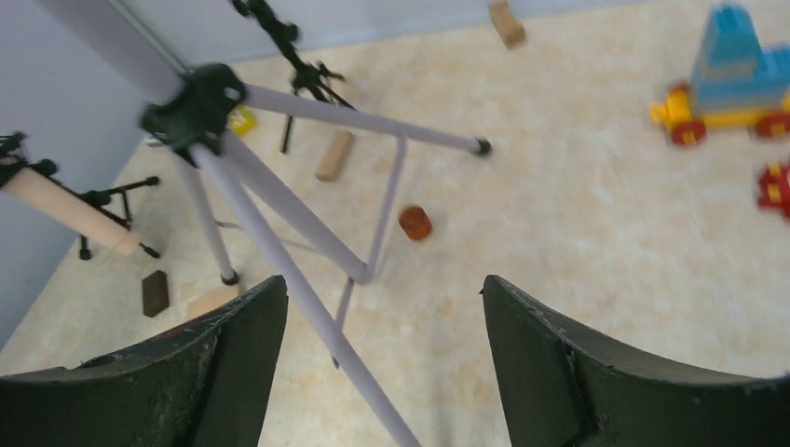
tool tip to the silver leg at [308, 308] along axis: 4 cm
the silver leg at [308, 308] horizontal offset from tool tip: left 5 cm
